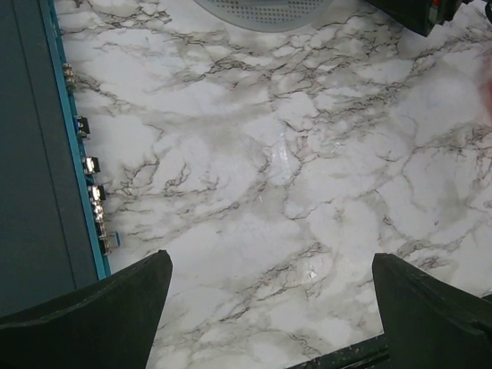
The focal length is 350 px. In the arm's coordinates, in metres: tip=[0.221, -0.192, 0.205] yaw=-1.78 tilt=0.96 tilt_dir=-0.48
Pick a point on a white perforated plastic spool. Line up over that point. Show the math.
White perforated plastic spool: at (259, 15)
Going straight down, the gripper lands at: (211, 247)
Error right in the picture ~ 0.045 m
Error up in the picture ~ 0.229 m
Picture right, in the arm's axes = (cos(yaw), sin(yaw)) = (cos(-1.78), sin(-1.78)) = (-0.208, -0.978)
Picture up, in the arm's axes = (-sin(yaw), cos(yaw)) = (0.978, -0.208)
Move = error right * picture right + error up * picture up = 0.045 * (-0.208, -0.978) + 0.229 * (0.978, -0.208) = (0.215, -0.092) m
New position = tip + move = (0.221, -0.192) + (0.215, -0.092) = (0.436, -0.284) m
Length of the move = sqrt(0.215**2 + (-0.092)**2) = 0.234 m
Lined up to begin with (within 0.02 m)? 0.234 >= 0.02, so no
